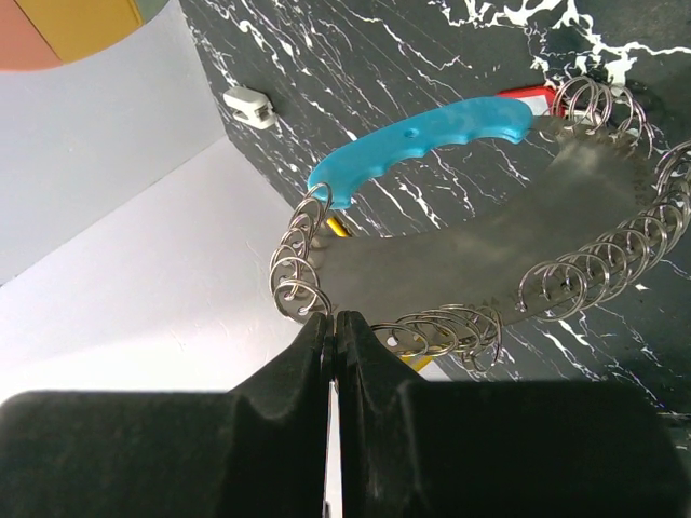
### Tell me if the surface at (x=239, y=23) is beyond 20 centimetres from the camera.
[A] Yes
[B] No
A

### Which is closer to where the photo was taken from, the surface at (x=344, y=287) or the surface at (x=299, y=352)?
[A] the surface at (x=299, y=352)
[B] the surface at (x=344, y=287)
A

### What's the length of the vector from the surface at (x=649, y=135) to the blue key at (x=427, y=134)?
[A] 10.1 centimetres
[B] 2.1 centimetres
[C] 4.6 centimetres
A

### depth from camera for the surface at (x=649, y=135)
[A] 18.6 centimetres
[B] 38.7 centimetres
A

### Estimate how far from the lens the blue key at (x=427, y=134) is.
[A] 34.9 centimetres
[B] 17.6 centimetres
B

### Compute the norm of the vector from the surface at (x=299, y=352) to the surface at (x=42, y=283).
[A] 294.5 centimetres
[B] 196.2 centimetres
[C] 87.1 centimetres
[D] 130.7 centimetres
C

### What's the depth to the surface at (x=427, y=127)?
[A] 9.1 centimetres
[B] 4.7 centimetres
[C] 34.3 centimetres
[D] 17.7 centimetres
D

